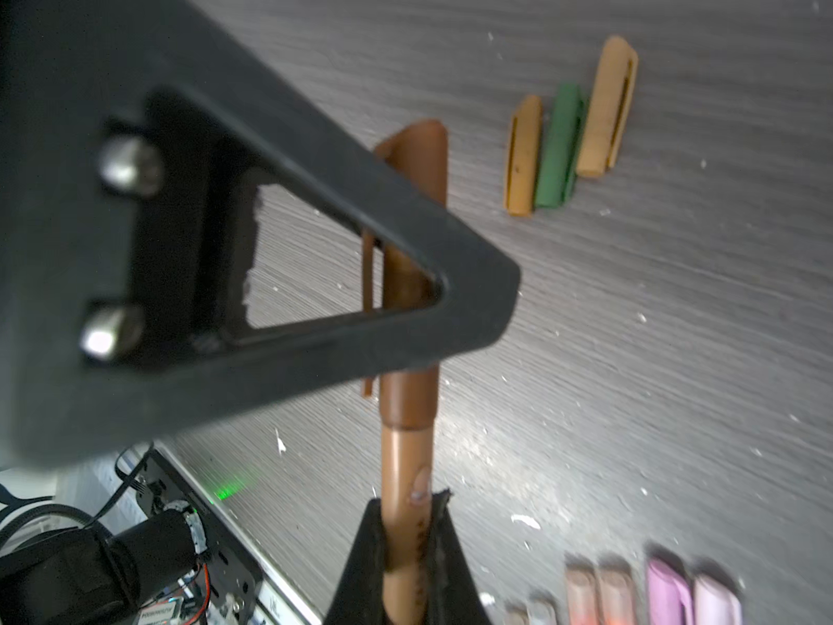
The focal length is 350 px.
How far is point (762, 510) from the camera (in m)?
0.159
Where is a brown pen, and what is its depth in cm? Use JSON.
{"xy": [414, 150], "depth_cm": 6.9}
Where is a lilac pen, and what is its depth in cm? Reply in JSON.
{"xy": [668, 589], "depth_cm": 16.7}
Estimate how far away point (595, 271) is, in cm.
18.6
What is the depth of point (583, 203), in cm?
18.7
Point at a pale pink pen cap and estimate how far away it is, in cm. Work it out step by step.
Location: (716, 602)
Endpoints: (693, 599), (738, 599)
Size in the image = 738 - 693 = 45 px
True size ≈ 2.0 cm
Distance from the camera = focal length · true size / size in the image = 350 · 2.0 / 45 = 15.6 cm
